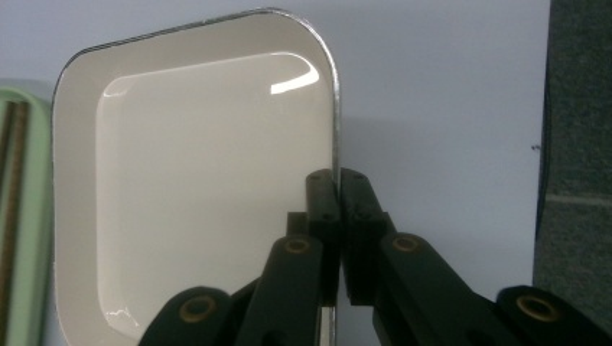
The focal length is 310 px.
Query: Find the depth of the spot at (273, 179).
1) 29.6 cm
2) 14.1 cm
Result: 2) 14.1 cm
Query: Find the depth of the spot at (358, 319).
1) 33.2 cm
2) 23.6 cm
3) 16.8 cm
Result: 3) 16.8 cm
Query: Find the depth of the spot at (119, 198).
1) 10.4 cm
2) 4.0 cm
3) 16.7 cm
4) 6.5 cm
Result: 3) 16.7 cm
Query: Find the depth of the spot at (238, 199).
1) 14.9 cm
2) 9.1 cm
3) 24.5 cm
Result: 1) 14.9 cm
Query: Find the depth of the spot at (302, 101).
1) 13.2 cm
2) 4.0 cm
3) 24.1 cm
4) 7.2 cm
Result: 1) 13.2 cm
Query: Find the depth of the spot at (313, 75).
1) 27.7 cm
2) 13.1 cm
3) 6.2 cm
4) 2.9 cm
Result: 2) 13.1 cm
